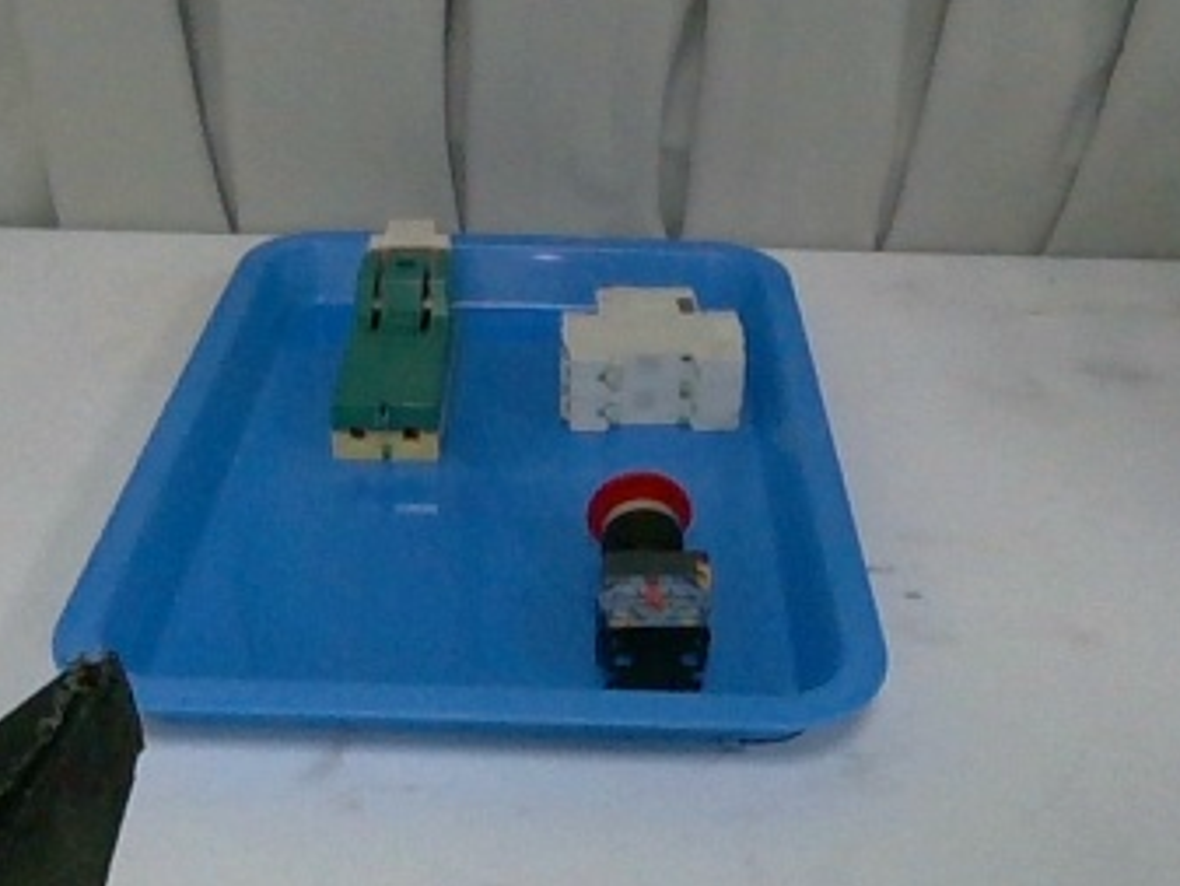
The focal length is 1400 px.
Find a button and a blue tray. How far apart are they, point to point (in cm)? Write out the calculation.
Button: pixel (649, 569), depth: about 46.5 cm
Blue tray: pixel (243, 611), depth: about 49.9 cm
Gap in the image plane: about 14.4 cm
Depth gap = 49.9 - 46.5 = 3.4 cm
Straight-line distance = sqrt(gap in the image plane^2 + depth gap^2) = sqrt(14.4^2 + 3.4^2) = 14.8 cm
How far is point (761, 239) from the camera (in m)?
0.744
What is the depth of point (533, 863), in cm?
41.0
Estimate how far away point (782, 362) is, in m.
0.593
